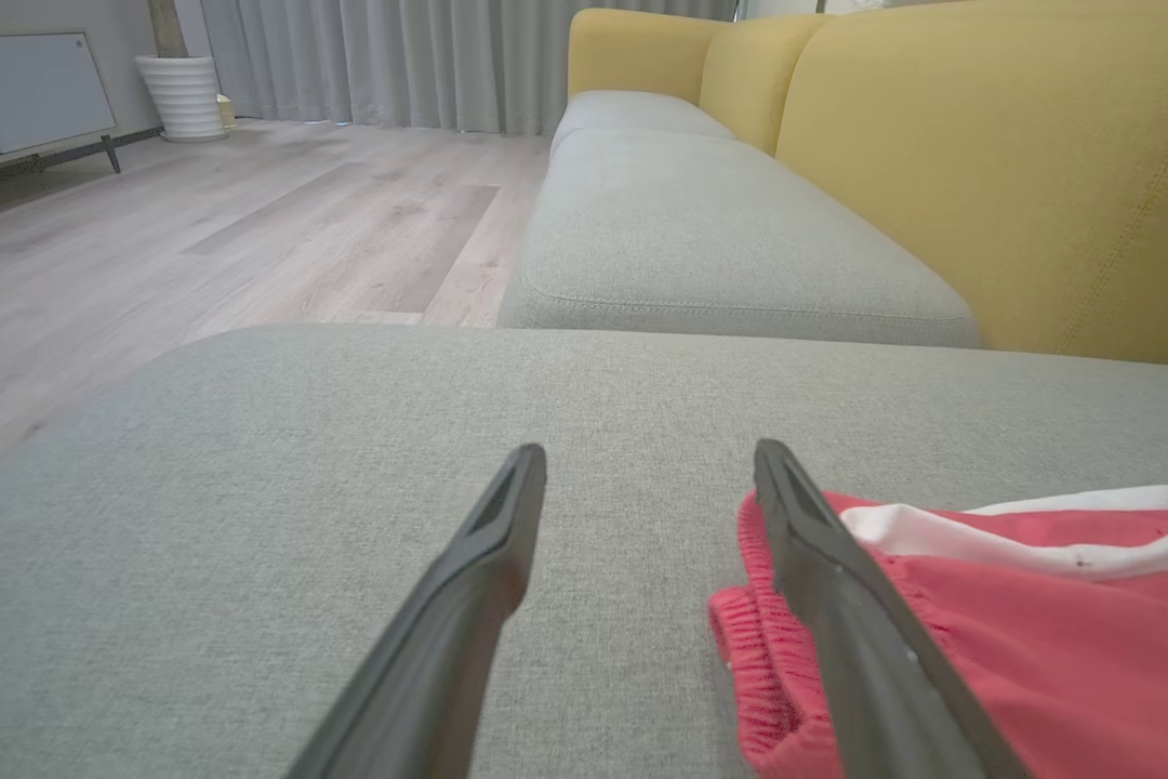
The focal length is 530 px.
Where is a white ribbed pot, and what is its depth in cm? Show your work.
Location: (177, 77)
Edge pixels: (154, 102), (215, 91)
Apparent size = √((215 − 154)² + (102 − 91)²) = 62 px
True size ≈ 27.5 cm
Depth = focal length × true size ÷ apparent size = 530 × 27.5 ÷ 62 = 235.1 cm
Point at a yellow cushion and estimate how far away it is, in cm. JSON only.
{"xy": [1082, 144], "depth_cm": 53.7}
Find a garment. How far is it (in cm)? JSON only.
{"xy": [1144, 658], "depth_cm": 16.8}
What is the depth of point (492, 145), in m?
2.95
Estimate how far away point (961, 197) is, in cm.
70.9
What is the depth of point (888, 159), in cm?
89.3
